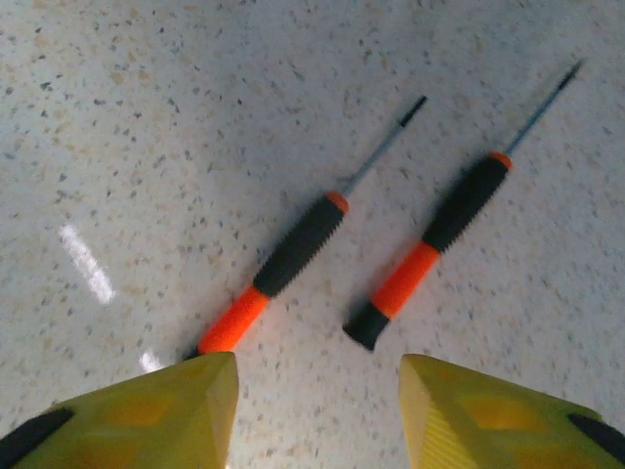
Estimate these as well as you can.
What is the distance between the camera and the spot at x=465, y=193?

Approx. 14.9 cm

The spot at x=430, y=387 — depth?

Approx. 7.2 cm

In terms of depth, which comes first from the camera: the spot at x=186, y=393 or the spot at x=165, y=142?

The spot at x=186, y=393

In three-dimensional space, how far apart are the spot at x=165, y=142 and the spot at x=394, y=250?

Approx. 9.8 cm

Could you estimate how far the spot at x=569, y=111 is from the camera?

Approx. 16.0 cm

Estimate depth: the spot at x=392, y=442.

Approx. 17.6 cm

